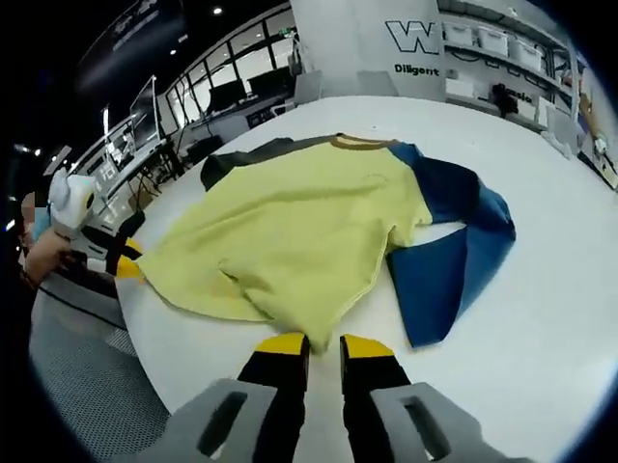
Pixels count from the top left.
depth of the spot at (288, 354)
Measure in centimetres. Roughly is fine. The camera is 8 cm from the spot at (288, 354).
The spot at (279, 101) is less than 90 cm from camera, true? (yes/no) No.
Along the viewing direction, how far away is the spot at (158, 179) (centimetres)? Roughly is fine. The depth is 305 cm.
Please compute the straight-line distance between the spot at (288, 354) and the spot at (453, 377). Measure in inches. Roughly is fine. Around 4 in, point to point.
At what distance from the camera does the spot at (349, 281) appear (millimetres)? It's roughly 145 mm from the lens.
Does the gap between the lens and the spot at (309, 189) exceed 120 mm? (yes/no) Yes.
